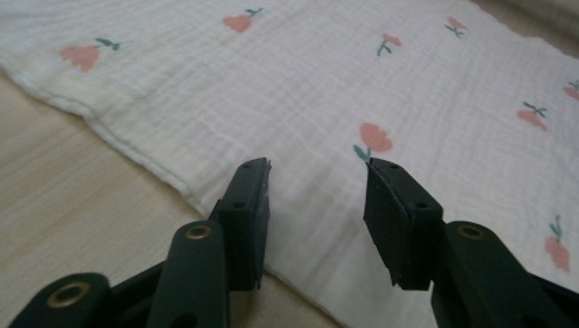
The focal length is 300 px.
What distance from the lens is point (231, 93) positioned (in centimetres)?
14.3

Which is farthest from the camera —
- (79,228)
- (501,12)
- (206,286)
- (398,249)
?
(501,12)

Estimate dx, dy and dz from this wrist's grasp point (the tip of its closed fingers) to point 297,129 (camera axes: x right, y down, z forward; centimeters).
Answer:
(-0.7, -2.2, 1.0)

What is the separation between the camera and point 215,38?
0.16 metres

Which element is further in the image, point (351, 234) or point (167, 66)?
point (167, 66)

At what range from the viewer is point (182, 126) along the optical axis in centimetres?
12.7

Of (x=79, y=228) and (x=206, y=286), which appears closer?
(x=206, y=286)

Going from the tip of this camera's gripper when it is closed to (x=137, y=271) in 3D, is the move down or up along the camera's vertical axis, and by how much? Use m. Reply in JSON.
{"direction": "down", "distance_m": 0.027}

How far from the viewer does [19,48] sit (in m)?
0.13

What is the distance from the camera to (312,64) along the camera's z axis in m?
0.16

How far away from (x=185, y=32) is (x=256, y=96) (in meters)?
0.06

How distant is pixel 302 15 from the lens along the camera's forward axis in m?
0.19

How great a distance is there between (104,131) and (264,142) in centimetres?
6.4

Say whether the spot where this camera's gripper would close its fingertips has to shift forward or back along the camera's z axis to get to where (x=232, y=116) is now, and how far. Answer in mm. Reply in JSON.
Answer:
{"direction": "forward", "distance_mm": 20}

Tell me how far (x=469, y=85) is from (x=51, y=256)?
22.5 cm

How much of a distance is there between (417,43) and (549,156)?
0.342 feet

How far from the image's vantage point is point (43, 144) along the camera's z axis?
109 mm

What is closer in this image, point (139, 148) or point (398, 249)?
point (398, 249)

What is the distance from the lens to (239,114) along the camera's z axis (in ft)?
0.44

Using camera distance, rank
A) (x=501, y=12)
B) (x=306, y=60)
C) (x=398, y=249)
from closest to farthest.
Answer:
(x=398, y=249)
(x=306, y=60)
(x=501, y=12)

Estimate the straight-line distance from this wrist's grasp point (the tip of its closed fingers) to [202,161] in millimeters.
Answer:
46

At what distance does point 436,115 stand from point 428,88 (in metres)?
0.02

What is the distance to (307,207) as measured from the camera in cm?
11.5

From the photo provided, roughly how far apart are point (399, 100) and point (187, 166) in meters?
0.12

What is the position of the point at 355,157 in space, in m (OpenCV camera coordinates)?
(0.027, -0.003, 0.123)

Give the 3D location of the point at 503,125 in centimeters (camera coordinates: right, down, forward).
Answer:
(12.5, -2.3, 17.2)

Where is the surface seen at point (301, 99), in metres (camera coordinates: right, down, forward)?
(0.005, -0.031, 0.142)
